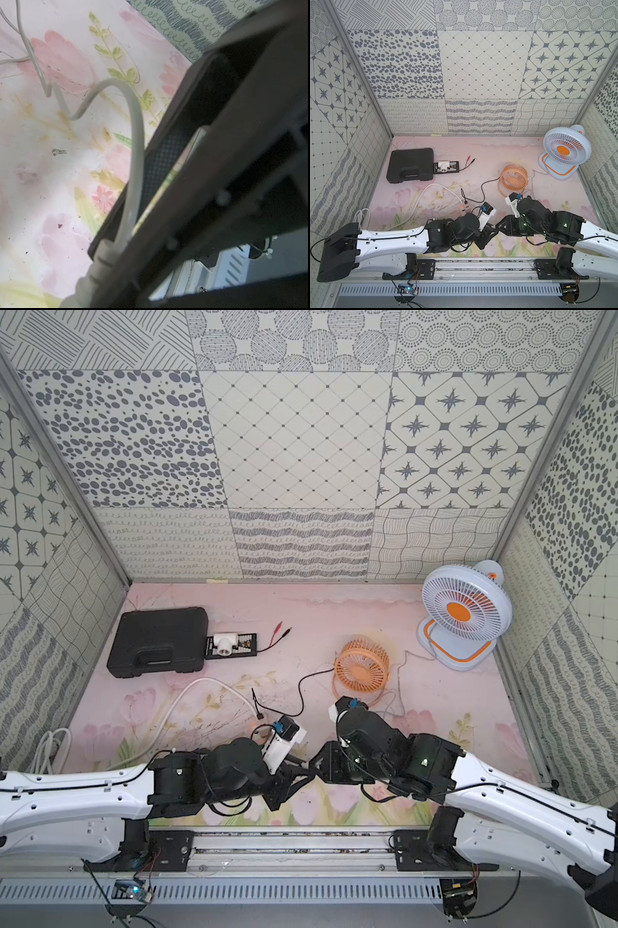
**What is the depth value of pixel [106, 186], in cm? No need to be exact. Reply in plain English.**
Pixel [106, 186] sits about 29 centimetres away.

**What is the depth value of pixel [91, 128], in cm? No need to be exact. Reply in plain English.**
Pixel [91, 128] sits about 32 centimetres away.

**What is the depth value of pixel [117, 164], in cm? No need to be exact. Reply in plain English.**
Pixel [117, 164] sits about 32 centimetres away.

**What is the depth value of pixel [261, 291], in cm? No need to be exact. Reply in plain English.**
Pixel [261, 291] sits about 7 centimetres away.

